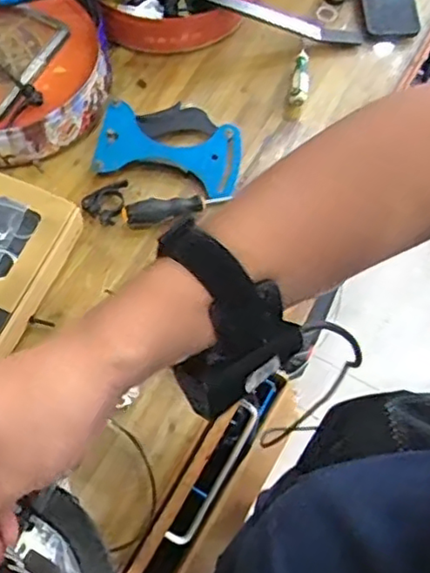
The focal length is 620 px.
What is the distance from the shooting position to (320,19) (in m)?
0.997

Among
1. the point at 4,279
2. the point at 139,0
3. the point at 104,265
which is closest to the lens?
the point at 4,279

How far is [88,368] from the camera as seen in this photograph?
0.267 m

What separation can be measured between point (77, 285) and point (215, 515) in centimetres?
37.4

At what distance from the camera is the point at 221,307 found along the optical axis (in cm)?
29.6

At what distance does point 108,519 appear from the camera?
2.164ft

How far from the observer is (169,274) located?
285 millimetres

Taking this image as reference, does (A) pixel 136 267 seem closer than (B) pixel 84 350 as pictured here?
No

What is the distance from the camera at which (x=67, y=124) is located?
0.805m

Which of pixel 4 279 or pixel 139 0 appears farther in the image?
pixel 139 0

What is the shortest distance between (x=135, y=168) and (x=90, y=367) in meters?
0.598

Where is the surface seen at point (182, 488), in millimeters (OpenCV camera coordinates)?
(-41, 222, 689)

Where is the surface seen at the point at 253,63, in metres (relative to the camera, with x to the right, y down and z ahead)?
(0.050, -0.331, 0.932)

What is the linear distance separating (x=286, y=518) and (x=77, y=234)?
46.7 centimetres

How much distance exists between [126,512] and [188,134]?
0.503 m

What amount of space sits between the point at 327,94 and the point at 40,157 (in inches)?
17.04

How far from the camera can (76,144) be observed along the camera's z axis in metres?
0.862

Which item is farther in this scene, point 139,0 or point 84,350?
point 139,0

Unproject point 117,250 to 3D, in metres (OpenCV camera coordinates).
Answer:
(-0.132, -0.047, 0.794)

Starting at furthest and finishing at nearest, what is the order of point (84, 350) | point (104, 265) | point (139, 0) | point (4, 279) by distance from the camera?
point (139, 0)
point (104, 265)
point (4, 279)
point (84, 350)

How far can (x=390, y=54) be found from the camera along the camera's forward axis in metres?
0.988

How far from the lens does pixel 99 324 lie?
0.273 m

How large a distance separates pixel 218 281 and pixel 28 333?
50.4 centimetres
